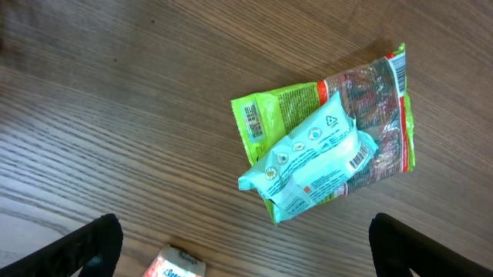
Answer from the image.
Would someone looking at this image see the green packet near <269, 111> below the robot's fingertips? no
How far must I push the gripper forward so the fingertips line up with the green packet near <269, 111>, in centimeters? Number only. 15.1
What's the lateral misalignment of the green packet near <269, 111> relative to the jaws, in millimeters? right: 21
